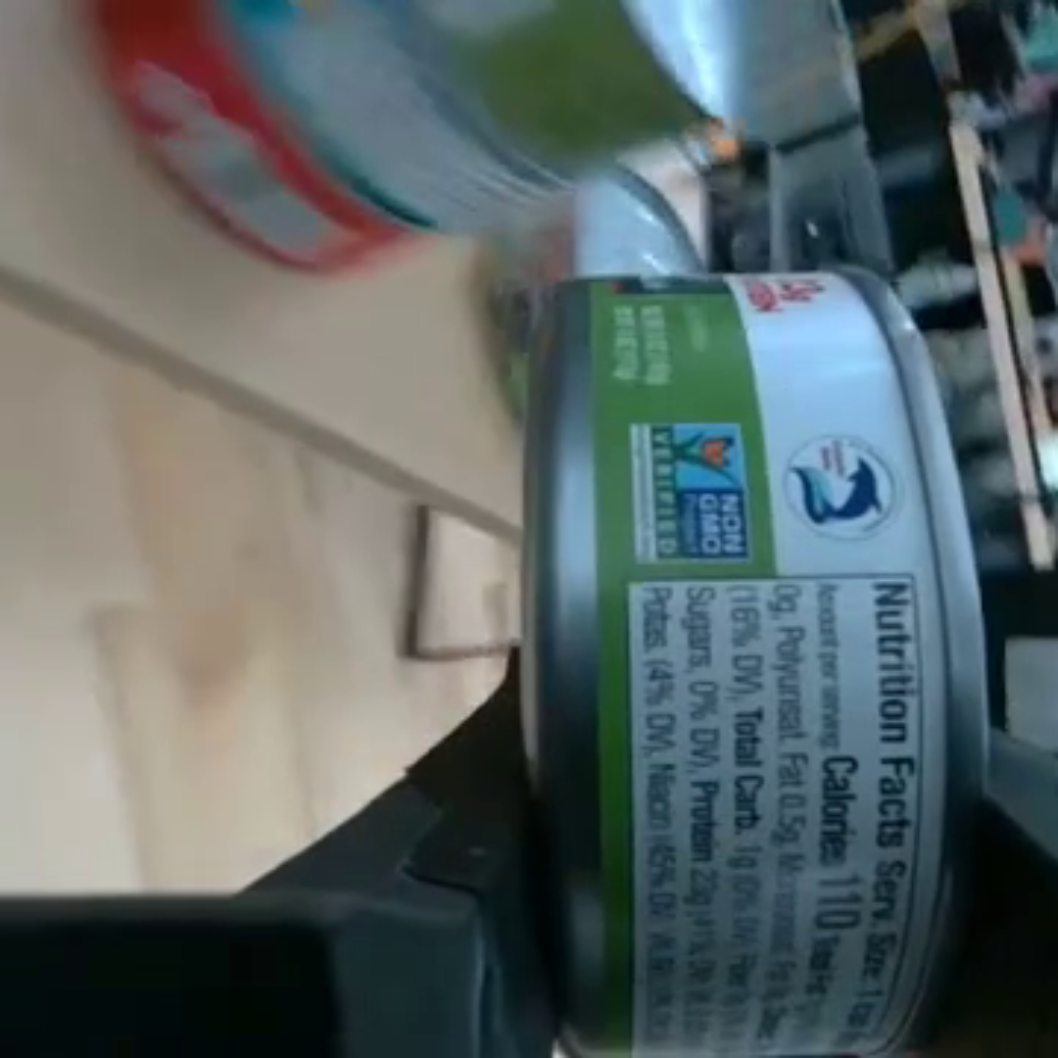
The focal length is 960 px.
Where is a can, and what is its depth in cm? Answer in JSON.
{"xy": [753, 650], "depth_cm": 7.1}
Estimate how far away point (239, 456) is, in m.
0.37
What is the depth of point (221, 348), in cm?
18.7
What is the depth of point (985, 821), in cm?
7.2
